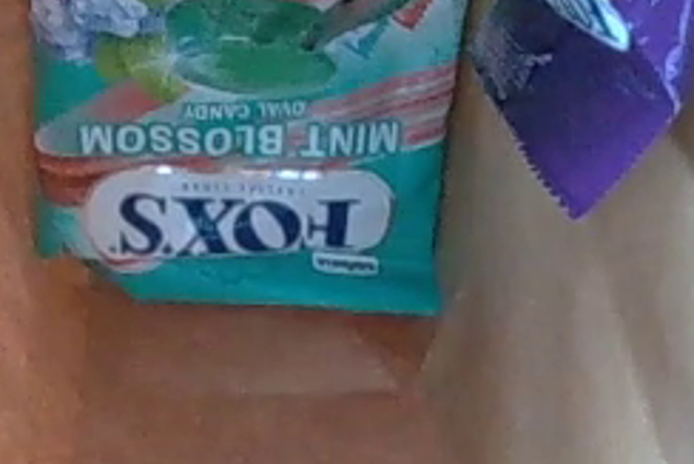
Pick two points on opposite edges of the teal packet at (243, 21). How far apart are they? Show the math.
True size ≈ 12.6 cm
Edge pixels: (29, 19), (461, 24)
Apparent size = √((461 − 29)² + (24 − 19)²) = 432 px
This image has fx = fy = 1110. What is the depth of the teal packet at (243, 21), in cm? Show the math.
Depth = focal length × true size / apparent size = 1110 × 12.6 / 432 = 32.4 cm
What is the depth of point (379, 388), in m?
0.376
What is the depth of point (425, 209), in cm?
36.5
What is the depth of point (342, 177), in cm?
34.8
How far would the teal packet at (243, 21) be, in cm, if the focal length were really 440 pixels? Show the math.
Depth = focal length × true size / apparent size = 440 × 12.6 / 432 = 12.8 cm
